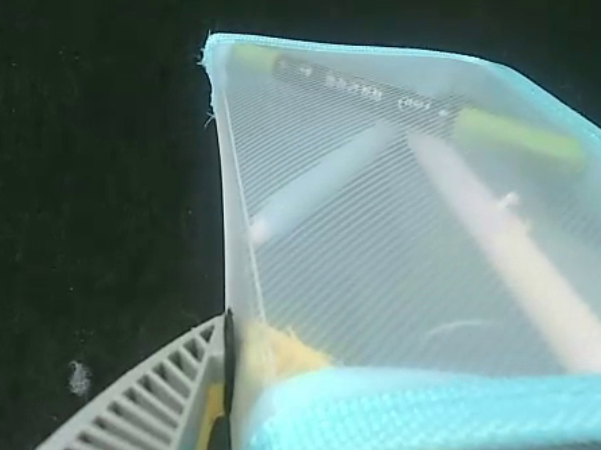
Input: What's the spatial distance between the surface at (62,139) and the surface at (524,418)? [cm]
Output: My estimate is 22.8 cm.
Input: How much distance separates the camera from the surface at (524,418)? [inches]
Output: About 3.7 in from the camera.
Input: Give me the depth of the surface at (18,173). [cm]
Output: 25.7 cm or so.
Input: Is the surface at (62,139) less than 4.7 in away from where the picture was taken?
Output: Nope
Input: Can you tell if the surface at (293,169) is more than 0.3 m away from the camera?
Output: Nope
